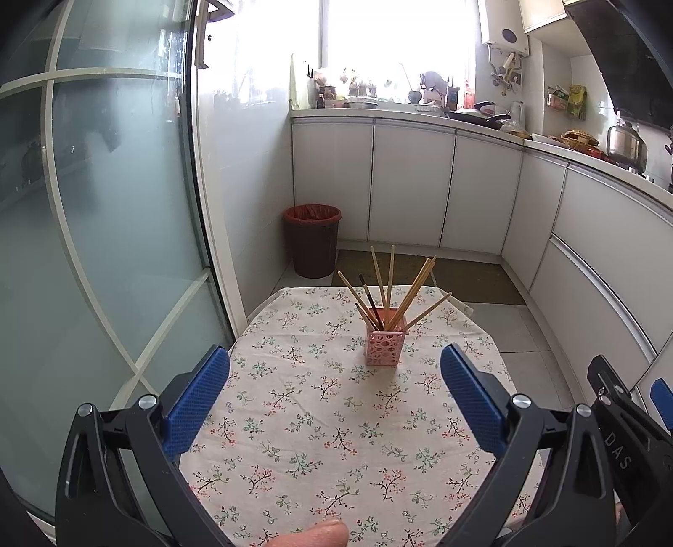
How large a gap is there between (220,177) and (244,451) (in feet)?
2.16

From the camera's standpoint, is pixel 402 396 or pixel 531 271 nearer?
pixel 402 396

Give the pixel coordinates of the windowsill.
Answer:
(394, 107)

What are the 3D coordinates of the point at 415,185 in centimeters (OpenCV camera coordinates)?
(39.2, -45.1, 119.5)

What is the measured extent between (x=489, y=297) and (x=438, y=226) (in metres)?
0.46

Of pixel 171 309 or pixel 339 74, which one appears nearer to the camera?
pixel 171 309

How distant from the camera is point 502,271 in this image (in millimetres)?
1310

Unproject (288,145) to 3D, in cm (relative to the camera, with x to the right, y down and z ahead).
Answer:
(-22.9, -62.6, 112.2)

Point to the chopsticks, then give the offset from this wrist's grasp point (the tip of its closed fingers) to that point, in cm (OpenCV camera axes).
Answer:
(413, 294), offset (14.7, 0.0, 35.0)

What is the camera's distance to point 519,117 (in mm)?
1142

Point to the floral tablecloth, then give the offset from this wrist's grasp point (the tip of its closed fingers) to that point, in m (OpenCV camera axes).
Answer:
(320, 425), offset (-0.028, 0.222, 0.262)

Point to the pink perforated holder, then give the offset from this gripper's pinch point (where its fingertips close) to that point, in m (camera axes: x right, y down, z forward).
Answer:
(385, 348), offset (0.094, 0.105, 0.350)

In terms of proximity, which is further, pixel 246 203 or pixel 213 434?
pixel 246 203

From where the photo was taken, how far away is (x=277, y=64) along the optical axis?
79.5cm

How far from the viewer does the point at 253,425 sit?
1.255 ft

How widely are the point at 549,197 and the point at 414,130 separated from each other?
699 millimetres

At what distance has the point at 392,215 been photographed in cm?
130.5

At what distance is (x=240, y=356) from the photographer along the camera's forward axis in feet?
1.70

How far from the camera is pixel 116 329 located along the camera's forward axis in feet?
0.74

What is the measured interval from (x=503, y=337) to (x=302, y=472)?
93.8 cm

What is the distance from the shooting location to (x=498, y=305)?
1.06 metres
